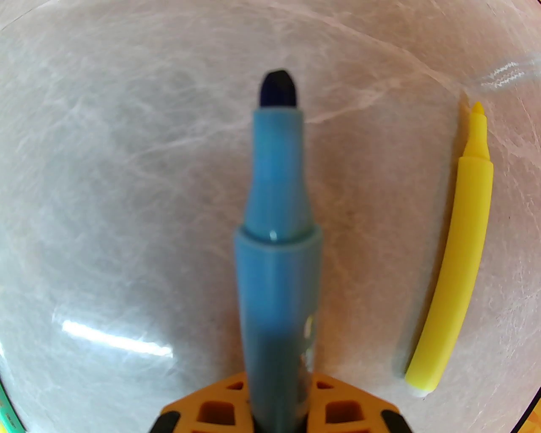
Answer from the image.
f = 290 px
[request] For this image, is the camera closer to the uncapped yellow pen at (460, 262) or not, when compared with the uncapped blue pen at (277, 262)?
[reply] Nope.
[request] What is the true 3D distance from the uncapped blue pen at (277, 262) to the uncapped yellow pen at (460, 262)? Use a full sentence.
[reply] The actual distance between the uncapped blue pen at (277, 262) and the uncapped yellow pen at (460, 262) is close to 79 millimetres.
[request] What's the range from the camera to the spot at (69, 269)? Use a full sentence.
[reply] The image puts the spot at (69, 269) at a depth of 75 millimetres.
